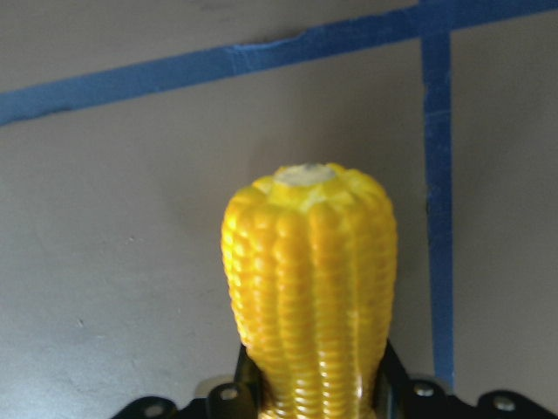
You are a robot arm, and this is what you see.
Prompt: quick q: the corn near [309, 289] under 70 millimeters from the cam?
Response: nope

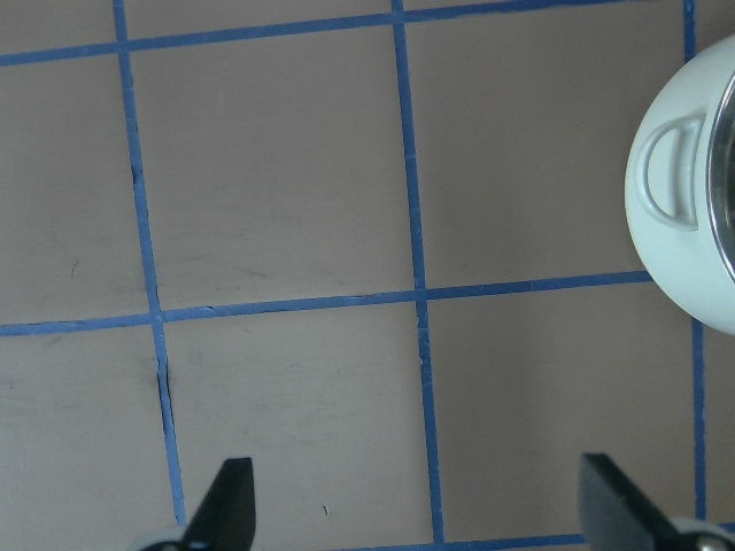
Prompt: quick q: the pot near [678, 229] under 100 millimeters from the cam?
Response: nope

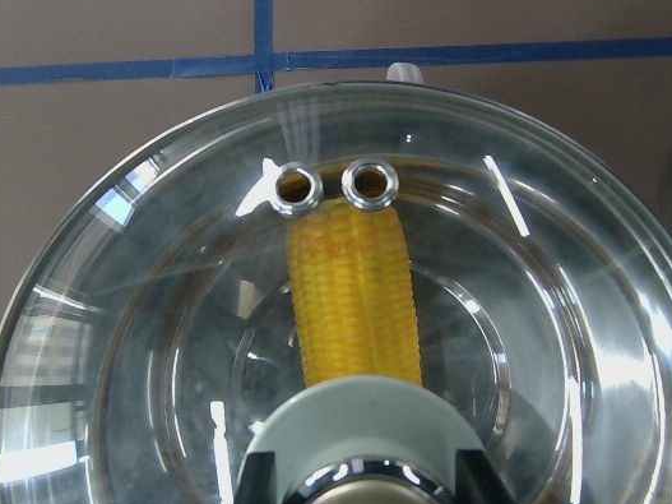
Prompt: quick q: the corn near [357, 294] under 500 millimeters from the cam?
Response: yep

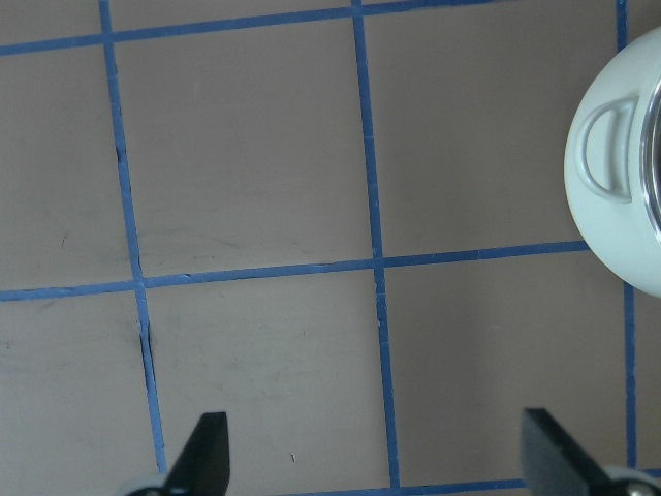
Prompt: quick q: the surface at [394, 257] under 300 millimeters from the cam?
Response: nope

